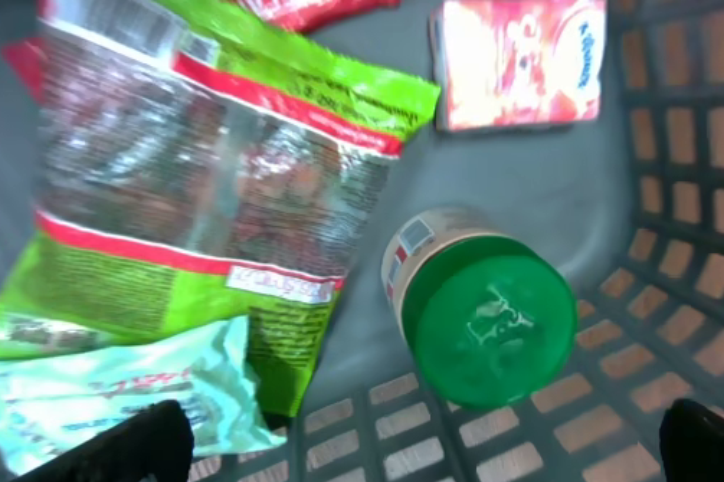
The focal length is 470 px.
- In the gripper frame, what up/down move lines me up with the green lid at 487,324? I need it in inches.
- 1.0 inches down
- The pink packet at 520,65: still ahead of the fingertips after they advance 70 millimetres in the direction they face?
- yes
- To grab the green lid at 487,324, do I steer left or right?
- right
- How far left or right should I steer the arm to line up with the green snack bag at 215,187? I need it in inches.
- 3.2 inches to the left
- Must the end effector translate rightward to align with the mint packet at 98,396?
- no
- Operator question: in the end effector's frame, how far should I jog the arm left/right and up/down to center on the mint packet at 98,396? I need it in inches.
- 5.7 inches to the left; 2.8 inches down
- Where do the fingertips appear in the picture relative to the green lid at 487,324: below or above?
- below
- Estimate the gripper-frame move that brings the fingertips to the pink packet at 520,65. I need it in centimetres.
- 4.0 centimetres to the right; 5.9 centimetres up; 15.4 centimetres forward
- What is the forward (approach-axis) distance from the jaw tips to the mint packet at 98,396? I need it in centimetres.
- 8.4 centimetres
